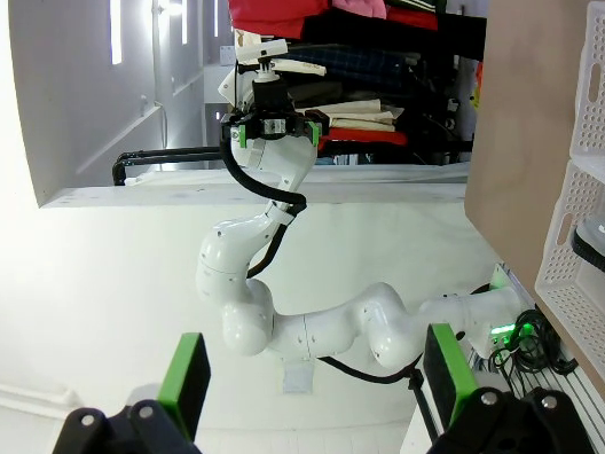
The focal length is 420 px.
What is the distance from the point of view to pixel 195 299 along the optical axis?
209.4 centimetres

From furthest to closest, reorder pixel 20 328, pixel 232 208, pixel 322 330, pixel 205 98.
1. pixel 205 98
2. pixel 20 328
3. pixel 232 208
4. pixel 322 330

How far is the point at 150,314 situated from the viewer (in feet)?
7.088

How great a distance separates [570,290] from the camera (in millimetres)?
542

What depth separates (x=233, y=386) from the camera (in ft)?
7.962

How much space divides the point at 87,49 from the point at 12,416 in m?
3.100

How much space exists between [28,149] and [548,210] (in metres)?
2.154

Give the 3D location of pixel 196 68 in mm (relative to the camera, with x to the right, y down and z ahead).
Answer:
(-1467, -2173, 5327)

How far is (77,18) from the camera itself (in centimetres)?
207.3

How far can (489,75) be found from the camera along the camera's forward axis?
2.606 feet

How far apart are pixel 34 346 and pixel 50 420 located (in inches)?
38.06

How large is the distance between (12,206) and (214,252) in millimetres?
1728

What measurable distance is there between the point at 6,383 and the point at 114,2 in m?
3.145

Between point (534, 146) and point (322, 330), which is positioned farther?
point (322, 330)

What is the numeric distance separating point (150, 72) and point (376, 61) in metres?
2.791

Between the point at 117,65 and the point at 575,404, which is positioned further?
the point at 117,65

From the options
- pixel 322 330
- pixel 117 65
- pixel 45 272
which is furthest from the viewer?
pixel 117 65

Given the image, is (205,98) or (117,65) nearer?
(117,65)

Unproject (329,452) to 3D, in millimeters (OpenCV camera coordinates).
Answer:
(172, 1502, 2500)

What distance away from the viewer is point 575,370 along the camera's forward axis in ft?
2.252

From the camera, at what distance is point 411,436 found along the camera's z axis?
139.5 centimetres

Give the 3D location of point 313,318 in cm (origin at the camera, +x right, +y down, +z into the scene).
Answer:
(2.4, 20.7, 93.3)

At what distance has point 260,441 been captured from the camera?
101.58 inches
